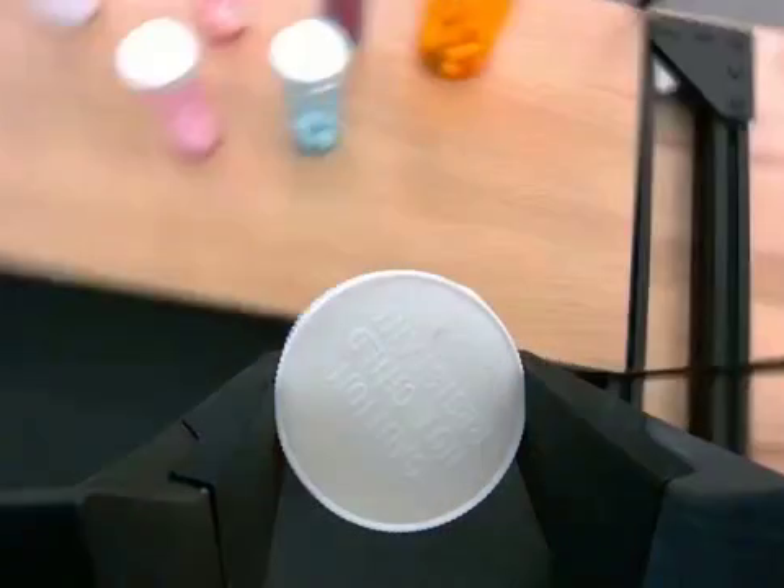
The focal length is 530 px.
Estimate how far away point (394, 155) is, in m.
0.253
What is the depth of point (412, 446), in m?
0.091
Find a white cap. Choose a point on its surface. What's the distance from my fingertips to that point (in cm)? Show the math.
Where the fingertips would meet: pixel (412, 384), depth ≈ 10.9 cm
White cap: pixel (400, 389), depth ≈ 9.2 cm
Forward = object depth − fingertip depth = 9.2 − 10.9 = -1.7 cm
Right of the fingertips ≈ -0.4 cm
Down from the fingertips ≈ -0.2 cm
Total distance = √(forward² + right² + down²) = √((-1.7)² + (-0.4)² + (-0.2)²) = 1.8 cm
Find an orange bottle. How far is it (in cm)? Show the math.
Position in the image: (451, 54)
Edges: (420, 39), (495, 39)
Span in pixels = 495 − 420 = 75 px
Physical span ≈ 3.6 cm
Depth = focal length × physical span / span in pixels = 530 × 3.6 / 75 = 25.4 cm
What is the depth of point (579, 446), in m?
0.077
